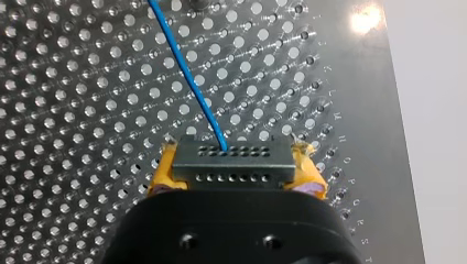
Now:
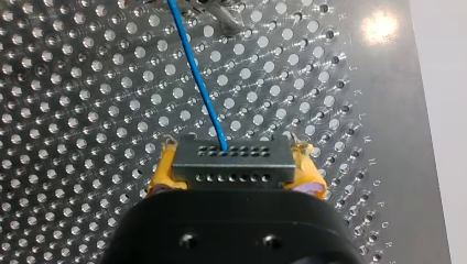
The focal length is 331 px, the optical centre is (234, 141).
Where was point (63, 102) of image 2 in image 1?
[39, 103]
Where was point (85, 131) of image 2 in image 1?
[61, 131]
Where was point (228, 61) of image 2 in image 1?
[205, 61]
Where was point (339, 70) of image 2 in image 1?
[314, 71]
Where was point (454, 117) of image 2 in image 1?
[426, 116]
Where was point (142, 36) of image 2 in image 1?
[118, 36]
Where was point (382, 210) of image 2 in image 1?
[358, 208]
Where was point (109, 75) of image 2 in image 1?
[85, 75]
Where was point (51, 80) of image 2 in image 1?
[26, 80]
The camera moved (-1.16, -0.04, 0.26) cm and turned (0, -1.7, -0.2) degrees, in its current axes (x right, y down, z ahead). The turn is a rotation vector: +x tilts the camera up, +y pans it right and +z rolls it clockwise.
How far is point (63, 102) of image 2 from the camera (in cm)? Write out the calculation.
In image 1: (39, 103)
Lens distortion: small
Without the rotation = (39, 103) rotated by (0, 1.7, 0.2) degrees = (52, 103)
Parallax in x = 52 - 63 = -11 px
Pixels from centre = 52 - 234 = -182 px
Depth = (focal length * move right - pixels from centre * move ahead) / parallax = (331 * (-1.16) - (-182) * 0.26) / (-11) = (-383.96 - (-47.32)) / (-11) = -336.64 / (-11) = 30.6 cm
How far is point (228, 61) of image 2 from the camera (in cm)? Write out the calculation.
In image 1: (205, 61)
Lens distortion: small
Without the rotation = (205, 61) rotated by (0, 1.7, 0.2) degrees = (215, 61)
Parallax in x = 215 - 228 = -13 px
Pixels from centre = 215 - 234 = -19 px
Depth = (focal length * move right - pixels from centre * move ahead) / parallax = (331 * (-1.16) - (-19) * 0.26) / (-13) = (-383.96 - (-4.94)) / (-13) = -379.02 / (-13) = 29.2 cm
